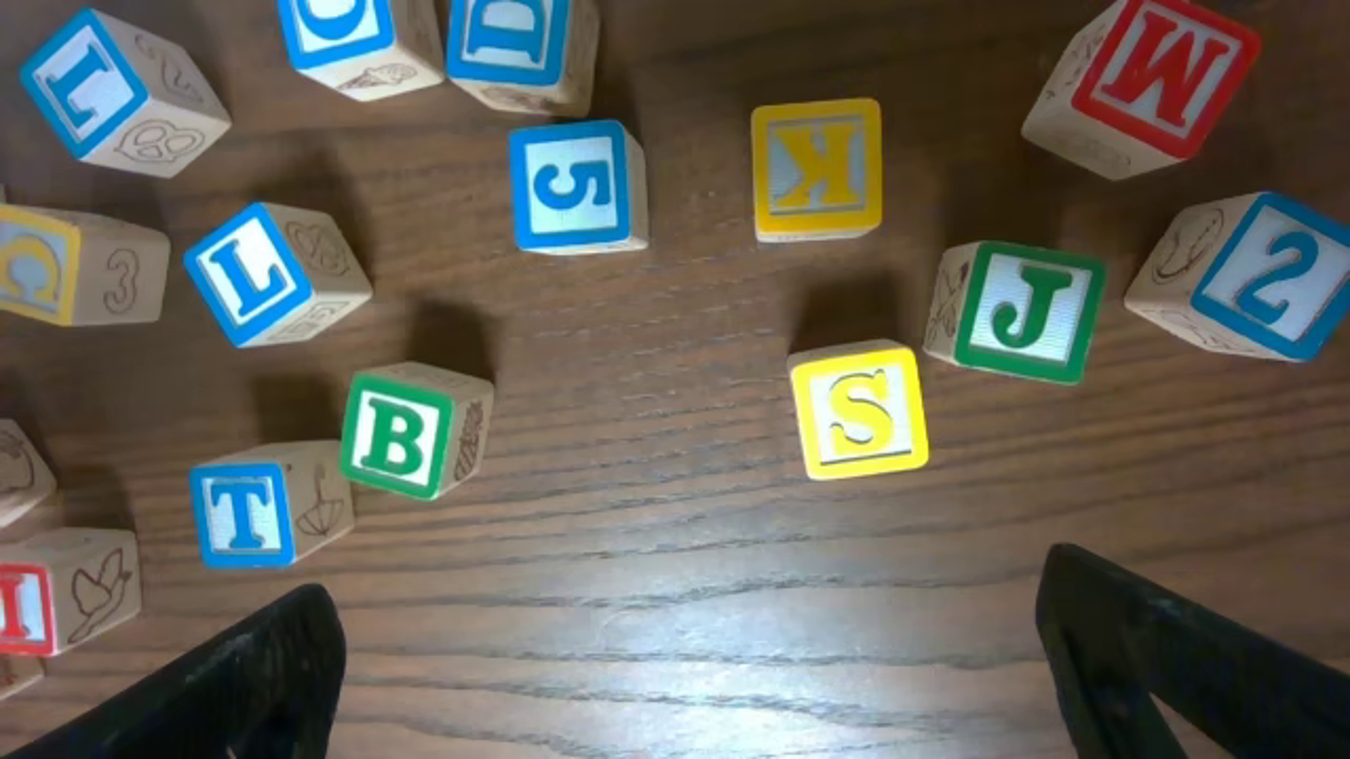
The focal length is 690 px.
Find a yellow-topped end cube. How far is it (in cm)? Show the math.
Position in the image: (817, 138)
Edge pixels: (816, 105), (820, 240)
Span in pixels = √((820 - 816)² + (240 - 105)²) = 135 px
Actual span ≈ 3.1 cm
Distance from the camera = focal length · actual span / span in pixels = 690 · 3.1 / 135 = 15.8 cm
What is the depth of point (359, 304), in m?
0.212
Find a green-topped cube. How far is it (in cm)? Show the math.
Position in the image: (1019, 294)
Edge pixels: (1003, 372), (1026, 247)
Span in pixels = √((1026 - 1003)² + (372 - 247)²) = 127 px
Actual span ≈ 2.9 cm
Distance from the camera = focal length · actual span / span in pixels = 690 · 2.9 / 127 = 15.8 cm
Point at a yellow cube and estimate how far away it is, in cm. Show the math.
Position in the image: (855, 380)
Edge pixels: (849, 344), (870, 473)
Span in pixels = √((870 - 849)² + (473 - 344)²) = 131 px
Actual span ≈ 3.2 cm
Distance from the camera = focal length · actual span / span in pixels = 690 · 3.2 / 131 = 16.9 cm
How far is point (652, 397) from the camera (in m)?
0.205
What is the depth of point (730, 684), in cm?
21.2
